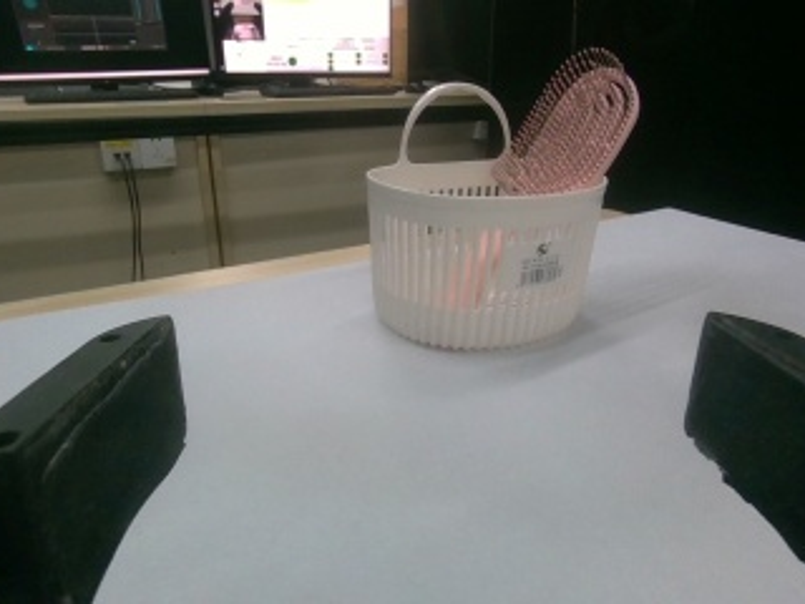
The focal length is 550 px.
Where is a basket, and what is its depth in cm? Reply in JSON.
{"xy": [481, 252], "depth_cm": 31.3}
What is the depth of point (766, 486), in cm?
7.8
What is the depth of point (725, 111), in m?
0.992
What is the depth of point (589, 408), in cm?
29.1
